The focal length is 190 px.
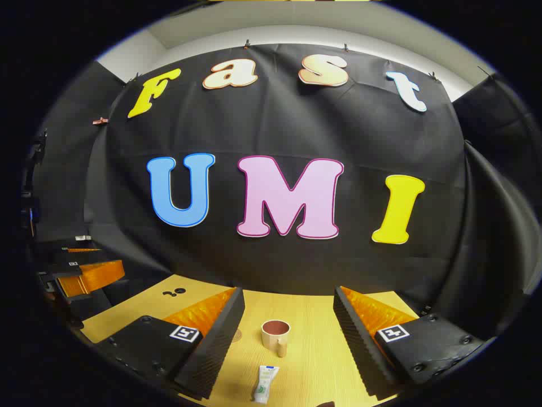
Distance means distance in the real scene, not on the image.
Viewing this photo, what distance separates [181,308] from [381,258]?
804 mm

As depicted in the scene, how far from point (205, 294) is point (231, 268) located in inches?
7.47

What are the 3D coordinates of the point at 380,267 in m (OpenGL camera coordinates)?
(0.428, -0.289, -0.585)

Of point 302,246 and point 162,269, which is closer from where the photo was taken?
point 302,246

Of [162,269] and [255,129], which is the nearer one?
[255,129]

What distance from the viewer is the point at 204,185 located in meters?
0.62

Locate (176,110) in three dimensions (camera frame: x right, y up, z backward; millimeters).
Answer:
(-406, 439, -594)

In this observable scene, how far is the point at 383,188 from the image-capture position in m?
0.54

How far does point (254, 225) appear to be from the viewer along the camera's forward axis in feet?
2.04

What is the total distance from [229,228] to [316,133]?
1.586 ft

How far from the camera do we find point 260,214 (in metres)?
0.61

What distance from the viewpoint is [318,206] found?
0.59 m

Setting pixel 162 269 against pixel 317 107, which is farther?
pixel 162 269

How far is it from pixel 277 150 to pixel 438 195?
2.191 ft

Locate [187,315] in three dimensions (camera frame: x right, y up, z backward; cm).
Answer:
(-5.7, -8.1, -8.8)

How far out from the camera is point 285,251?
24.80 inches

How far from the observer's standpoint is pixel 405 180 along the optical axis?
52.2 centimetres

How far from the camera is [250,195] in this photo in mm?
607

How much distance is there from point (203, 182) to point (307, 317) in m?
0.65

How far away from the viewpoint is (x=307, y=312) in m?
0.54

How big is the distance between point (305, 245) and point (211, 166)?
0.46 m
